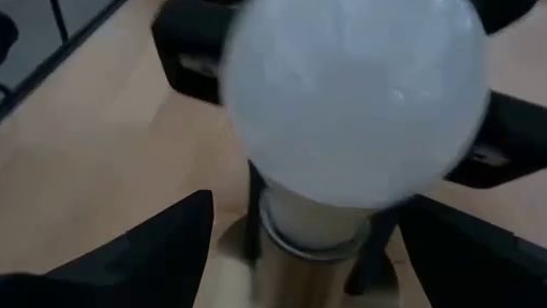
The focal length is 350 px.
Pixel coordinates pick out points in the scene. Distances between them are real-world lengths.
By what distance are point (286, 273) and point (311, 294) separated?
0.015 metres

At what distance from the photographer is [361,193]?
73 millimetres

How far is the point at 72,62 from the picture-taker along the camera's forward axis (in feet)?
1.093

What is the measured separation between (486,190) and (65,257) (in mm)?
256

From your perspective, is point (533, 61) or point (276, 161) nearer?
point (276, 161)

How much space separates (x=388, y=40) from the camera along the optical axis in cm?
6.4

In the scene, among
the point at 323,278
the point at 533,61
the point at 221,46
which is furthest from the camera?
the point at 533,61

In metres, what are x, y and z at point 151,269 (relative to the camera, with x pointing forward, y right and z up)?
(0.067, -0.023, -0.022)

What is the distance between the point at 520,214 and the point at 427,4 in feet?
0.666

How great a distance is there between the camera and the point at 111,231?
0.201 m

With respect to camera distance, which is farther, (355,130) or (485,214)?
(485,214)

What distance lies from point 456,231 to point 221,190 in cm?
16.4

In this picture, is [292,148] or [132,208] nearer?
[292,148]

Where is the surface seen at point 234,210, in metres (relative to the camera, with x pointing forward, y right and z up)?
(0.213, -0.024, -0.034)

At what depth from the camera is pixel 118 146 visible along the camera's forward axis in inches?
9.94

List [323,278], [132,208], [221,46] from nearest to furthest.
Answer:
[323,278] < [221,46] < [132,208]

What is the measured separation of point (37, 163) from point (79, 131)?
3.8 centimetres

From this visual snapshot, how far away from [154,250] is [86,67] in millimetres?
319

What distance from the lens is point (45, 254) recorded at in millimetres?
189

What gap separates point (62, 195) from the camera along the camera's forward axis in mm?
219

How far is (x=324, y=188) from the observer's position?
7.3 cm

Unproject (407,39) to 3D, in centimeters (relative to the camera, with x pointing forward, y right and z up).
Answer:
(6.5, 2.5, 2.2)

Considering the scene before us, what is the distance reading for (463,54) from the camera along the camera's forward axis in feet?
0.221
